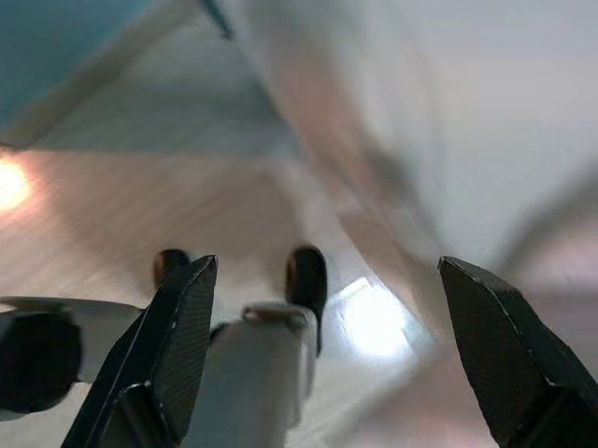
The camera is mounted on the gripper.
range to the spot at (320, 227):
649 mm
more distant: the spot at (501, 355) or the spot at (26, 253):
the spot at (26, 253)
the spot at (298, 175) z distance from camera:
666 mm
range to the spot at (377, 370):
612 mm
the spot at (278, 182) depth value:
656 mm
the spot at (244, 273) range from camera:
644 mm
